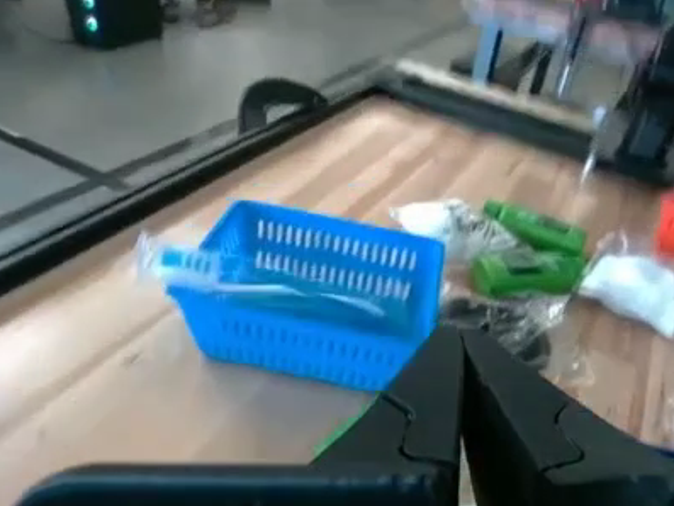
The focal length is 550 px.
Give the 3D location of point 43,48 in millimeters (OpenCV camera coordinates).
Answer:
(-1572, -1104, 3198)

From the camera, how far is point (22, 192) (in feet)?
6.61

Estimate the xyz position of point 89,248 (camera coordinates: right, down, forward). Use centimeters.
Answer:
(-18.5, -0.3, 44.1)

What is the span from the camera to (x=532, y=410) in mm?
67

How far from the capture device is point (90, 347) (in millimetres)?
358

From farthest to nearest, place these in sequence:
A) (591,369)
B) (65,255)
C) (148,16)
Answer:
1. (148,16)
2. (65,255)
3. (591,369)

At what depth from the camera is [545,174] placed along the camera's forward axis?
63.2 centimetres

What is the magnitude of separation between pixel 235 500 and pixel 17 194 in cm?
224.5

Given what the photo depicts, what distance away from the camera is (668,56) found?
0.56 meters

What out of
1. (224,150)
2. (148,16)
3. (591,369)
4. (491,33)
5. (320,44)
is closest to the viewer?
(591,369)

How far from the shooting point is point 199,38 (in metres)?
3.67

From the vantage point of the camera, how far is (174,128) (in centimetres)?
256.4

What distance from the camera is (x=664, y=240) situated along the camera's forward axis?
1.609 feet

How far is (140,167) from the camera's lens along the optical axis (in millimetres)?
2232

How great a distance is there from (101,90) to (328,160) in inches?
100.82

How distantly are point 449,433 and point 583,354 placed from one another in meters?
0.36

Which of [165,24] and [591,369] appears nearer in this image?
[591,369]

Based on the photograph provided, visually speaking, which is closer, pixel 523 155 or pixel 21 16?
pixel 523 155

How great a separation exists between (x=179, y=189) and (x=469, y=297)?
0.28 meters

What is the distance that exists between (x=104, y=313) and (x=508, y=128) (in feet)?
1.78

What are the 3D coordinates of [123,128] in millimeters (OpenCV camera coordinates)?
(-910, -536, 2506)

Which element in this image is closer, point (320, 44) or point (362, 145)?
point (362, 145)

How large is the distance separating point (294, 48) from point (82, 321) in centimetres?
359.9
